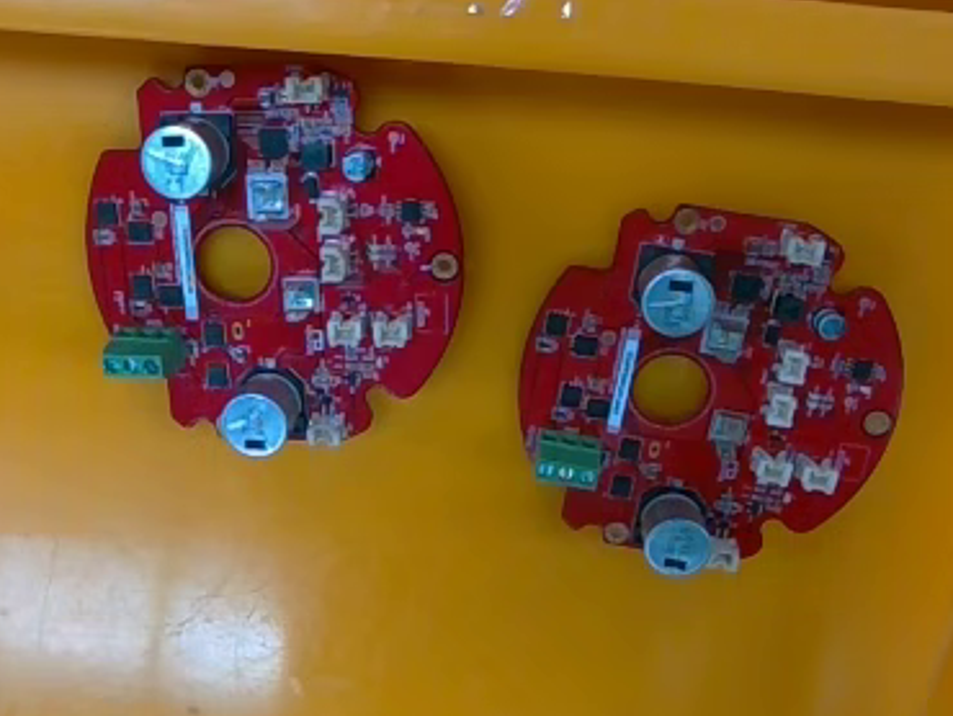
(1) What's the actual width across the circuit board at column 802, row 395 (cm)? Number only.
Solution: 9.0
(2) What's the depth to the circuit board at column 802, row 395 (cm)? Number only.
Solution: 24.5
